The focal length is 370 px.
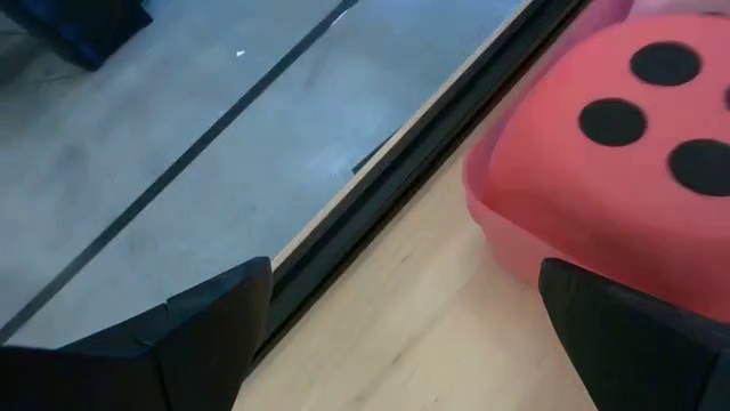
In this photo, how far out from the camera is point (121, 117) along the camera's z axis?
62.16 inches

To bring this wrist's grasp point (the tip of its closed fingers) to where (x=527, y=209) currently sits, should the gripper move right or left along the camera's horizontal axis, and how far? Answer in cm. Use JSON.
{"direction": "right", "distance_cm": 4.3}

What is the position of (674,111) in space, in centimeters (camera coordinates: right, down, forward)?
(8.4, -2.7, 10.0)

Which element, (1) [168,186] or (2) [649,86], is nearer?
(2) [649,86]

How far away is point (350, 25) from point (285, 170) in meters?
0.646

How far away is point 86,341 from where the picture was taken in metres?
0.060

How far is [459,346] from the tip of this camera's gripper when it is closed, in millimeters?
76

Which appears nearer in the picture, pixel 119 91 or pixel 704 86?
pixel 704 86

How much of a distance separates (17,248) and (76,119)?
618 mm

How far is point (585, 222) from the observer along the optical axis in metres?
0.108

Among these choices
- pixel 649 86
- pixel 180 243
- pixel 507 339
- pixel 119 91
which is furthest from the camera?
pixel 119 91

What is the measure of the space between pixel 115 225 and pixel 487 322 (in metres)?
1.546

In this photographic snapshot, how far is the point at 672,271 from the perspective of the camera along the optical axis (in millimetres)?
97

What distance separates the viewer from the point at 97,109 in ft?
5.458

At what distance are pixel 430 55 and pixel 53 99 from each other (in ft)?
6.080

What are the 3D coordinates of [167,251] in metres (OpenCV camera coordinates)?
(-0.676, 0.144, 1.236)

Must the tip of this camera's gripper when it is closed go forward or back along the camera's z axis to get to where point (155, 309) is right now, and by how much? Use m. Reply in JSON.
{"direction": "back", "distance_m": 0.037}

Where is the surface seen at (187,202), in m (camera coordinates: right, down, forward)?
(-0.634, -0.022, 1.293)

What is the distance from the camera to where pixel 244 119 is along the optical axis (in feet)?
4.511

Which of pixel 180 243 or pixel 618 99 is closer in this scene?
pixel 618 99

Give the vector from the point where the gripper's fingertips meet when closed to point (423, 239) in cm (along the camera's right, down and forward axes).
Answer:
(1.9, -0.4, 8.1)

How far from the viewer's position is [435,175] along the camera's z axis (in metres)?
0.204

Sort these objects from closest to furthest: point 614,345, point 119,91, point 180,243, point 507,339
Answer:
1. point 614,345
2. point 507,339
3. point 180,243
4. point 119,91

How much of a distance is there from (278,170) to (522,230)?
117.2cm

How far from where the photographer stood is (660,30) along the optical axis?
0.110 metres

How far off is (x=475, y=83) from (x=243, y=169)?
1.181 m

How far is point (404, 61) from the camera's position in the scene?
127.2cm
